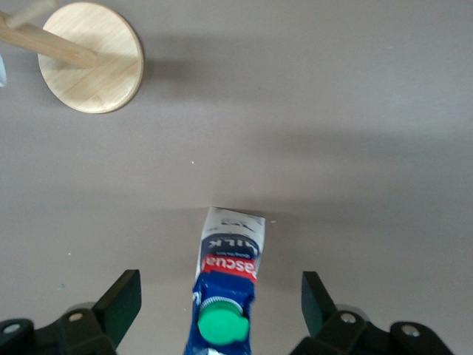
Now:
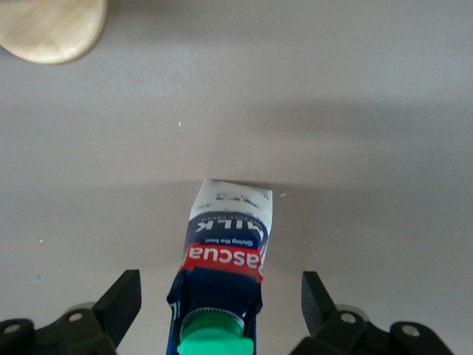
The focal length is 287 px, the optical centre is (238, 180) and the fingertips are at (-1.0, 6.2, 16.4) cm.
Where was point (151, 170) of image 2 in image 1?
[167, 198]
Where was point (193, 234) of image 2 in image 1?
[206, 249]
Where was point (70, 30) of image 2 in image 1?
[114, 90]
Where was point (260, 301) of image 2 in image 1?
[254, 296]
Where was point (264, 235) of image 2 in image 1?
[258, 252]
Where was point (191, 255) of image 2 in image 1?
[208, 262]
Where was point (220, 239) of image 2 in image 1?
[227, 253]
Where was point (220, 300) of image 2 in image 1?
[227, 292]
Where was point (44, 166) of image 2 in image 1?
[79, 191]
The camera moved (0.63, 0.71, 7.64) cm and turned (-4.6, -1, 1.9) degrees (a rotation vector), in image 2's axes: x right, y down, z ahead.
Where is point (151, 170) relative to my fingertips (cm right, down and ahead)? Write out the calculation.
Same point in image 1: (167, 198)
Lens distortion: small
Corrected for the turn = (167, 198) rotated by (4.6, 1, -1.9) degrees = (173, 177)
Shift in x = 173 − 151 = 22 px
Pixels from centre = 173 − 238 = -65 px
Depth = (focal length × move right − pixels from centre × move ahead) / shift = (287 × 0.63 − (-65) × 7.64) / 22 = (180.81 − (-496.6)) / 22 = 677.41 / 22 = 30.8 cm
Right of the camera = (x − centre x) × depth / focal length = (151 − 238) × 30.8 / 287 = -9.3 cm
Down from the camera = (y − centre y) × depth / focal length = (170 − 180) × 30.8 / 287 = -1.1 cm
From the fingertips = (right, down, depth) − fingertips = (-9.3, -1.1, 30.8) − (-1.0, 6.2, 16.4) = (-8.3, -7.3, 14.4) cm
Would closing now pinch that exact spot? no
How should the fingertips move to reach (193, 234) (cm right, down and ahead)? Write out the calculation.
Same point in image 1: (206, 249)
Lens distortion: small
Corrected for the turn = (206, 249) rotated by (4.6, 1, -1.9) degrees = (213, 226)
Shift in x = 213 − 193 = 20 px
Pixels from centre = 213 − 238 = -25 px
Depth = (focal length × move right − pixels from centre × move ahead) / shift = (287 × 0.63 − (-25) × 7.64) / 20 = (180.81 − (-191)) / 20 = 371.81 / 20 = 18.6 cm
Right of the camera = (x − centre x) × depth / focal length = (193 − 238) × 18.6 / 287 = -2.9 cm
Down from the camera = (y − centre y) × depth / focal length = (234 − 180) × 18.6 / 287 = 3.5 cm
From the fingertips = (right, down, depth) − fingertips = (-2.9, 3.5, 18.6) − (-1.0, 6.2, 16.4) = (-1.9, -2.7, 2.2) cm
Would closing now pinch that exact spot? no
